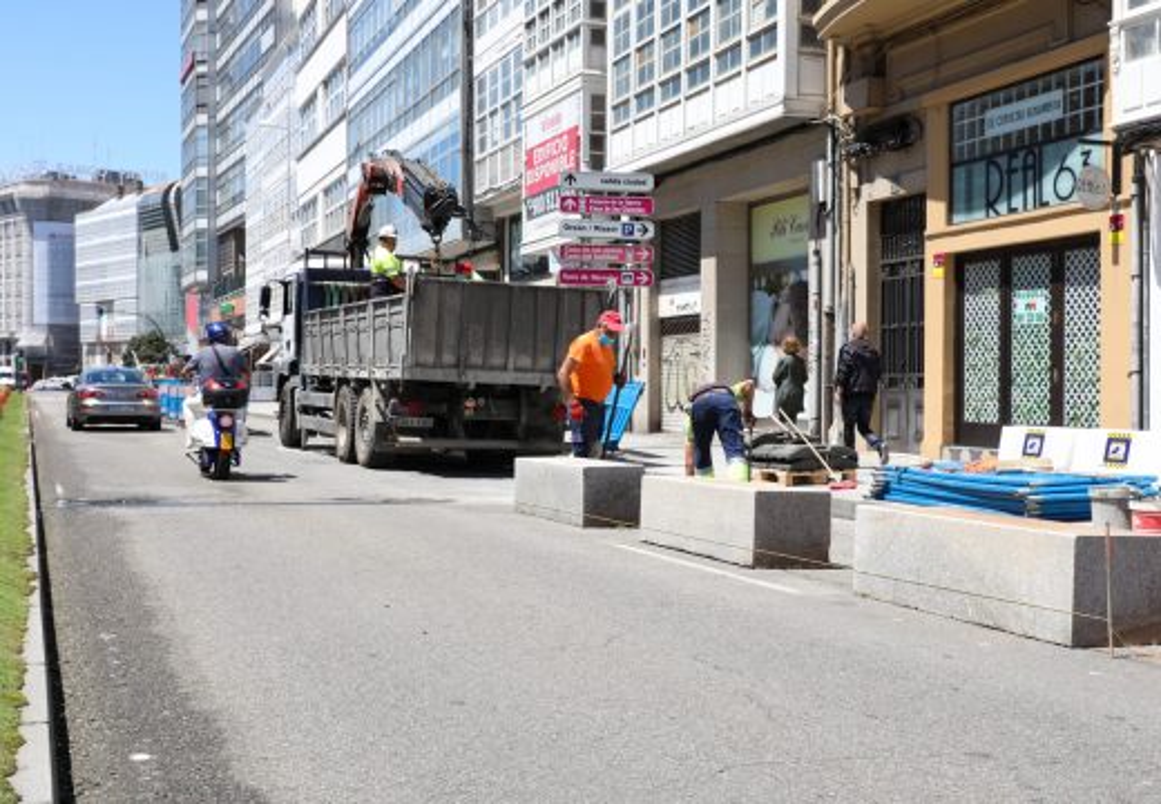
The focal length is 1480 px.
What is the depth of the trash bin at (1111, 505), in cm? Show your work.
Endpoints: (1113, 484), (1113, 530)
Physical size ≈ 25.3 cm
Size in the image = 530 - 484 = 46 px
Depth = focal length × physical size / size in the image = 1480 × 25.3 / 46 = 814.0 cm
